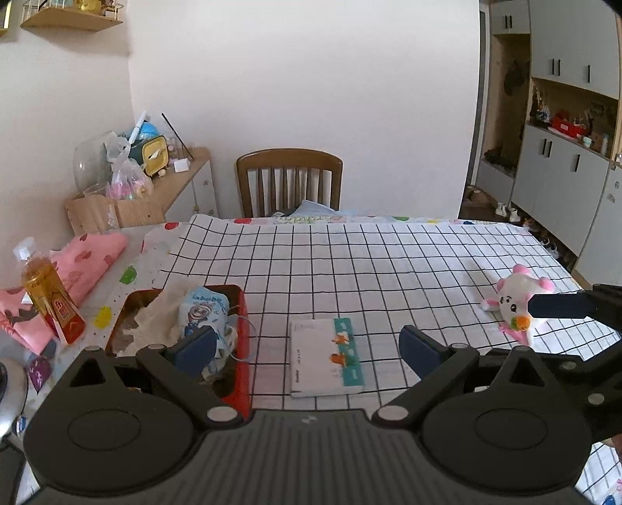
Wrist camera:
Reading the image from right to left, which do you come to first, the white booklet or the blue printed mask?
the white booklet
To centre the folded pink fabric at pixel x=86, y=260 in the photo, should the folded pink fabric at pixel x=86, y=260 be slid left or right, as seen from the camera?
right
